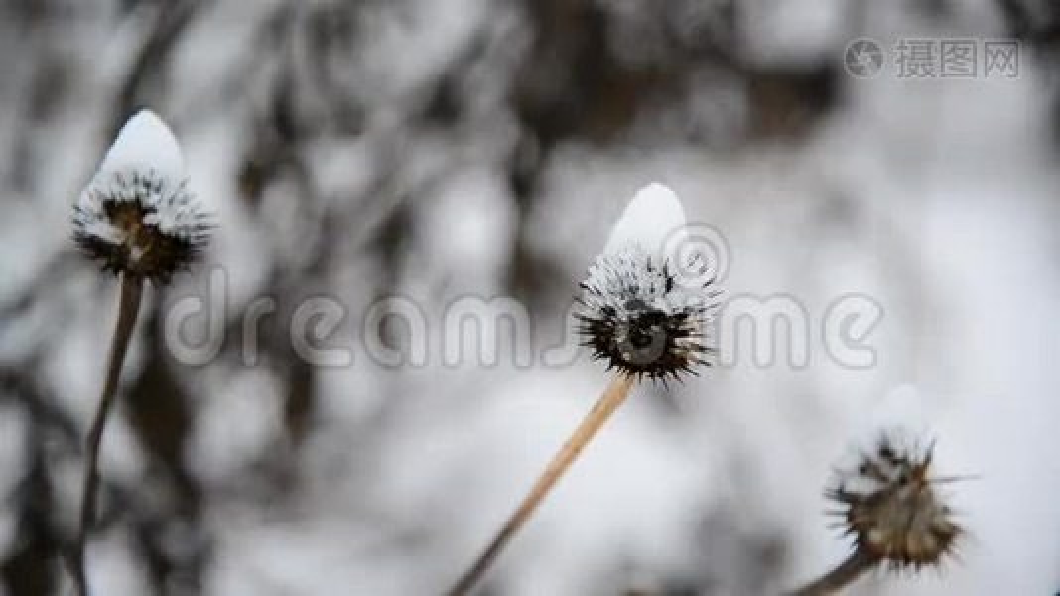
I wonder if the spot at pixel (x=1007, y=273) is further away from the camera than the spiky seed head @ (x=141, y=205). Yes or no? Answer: Yes.
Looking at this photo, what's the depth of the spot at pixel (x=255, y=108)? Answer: Approx. 51.6 centimeters.
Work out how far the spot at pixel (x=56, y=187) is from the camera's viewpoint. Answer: Approx. 51.5 centimeters.
